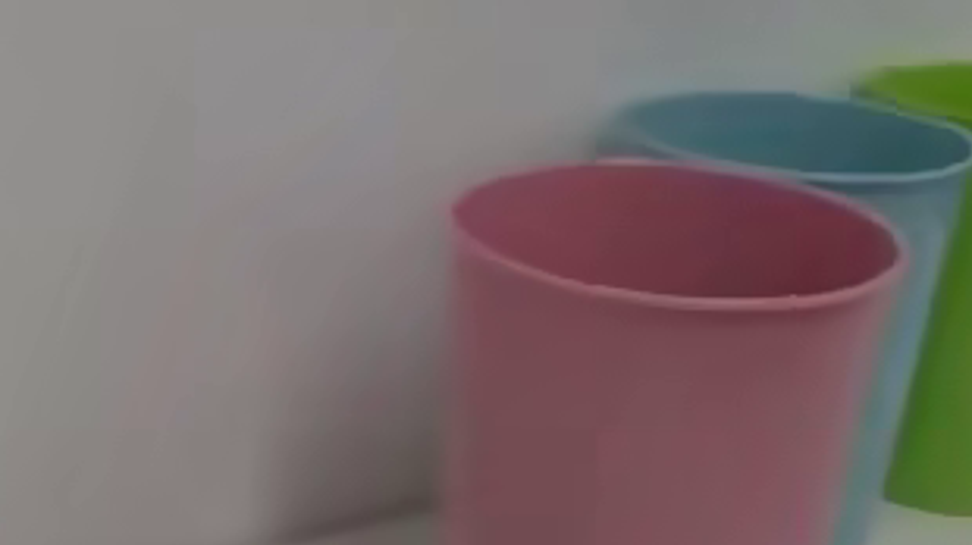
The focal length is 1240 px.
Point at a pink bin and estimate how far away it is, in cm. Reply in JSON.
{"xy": [660, 493], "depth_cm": 41.6}
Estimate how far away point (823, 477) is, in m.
0.438
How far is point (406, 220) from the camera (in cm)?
61.4
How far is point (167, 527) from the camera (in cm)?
62.8
